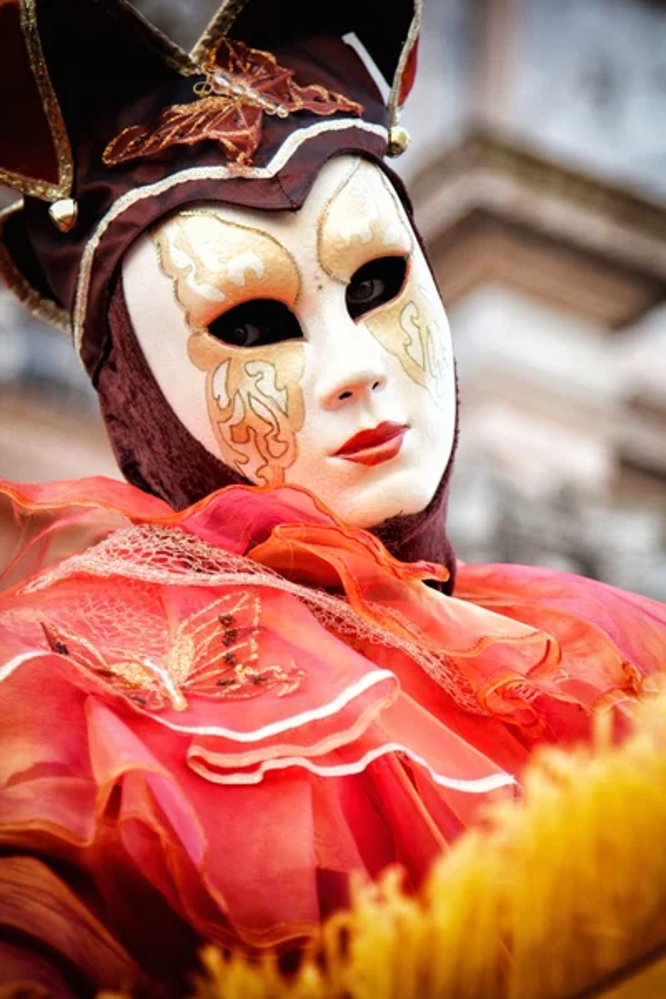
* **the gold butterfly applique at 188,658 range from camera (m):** 1.3
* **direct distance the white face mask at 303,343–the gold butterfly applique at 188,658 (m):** 0.2
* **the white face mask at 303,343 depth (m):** 1.4
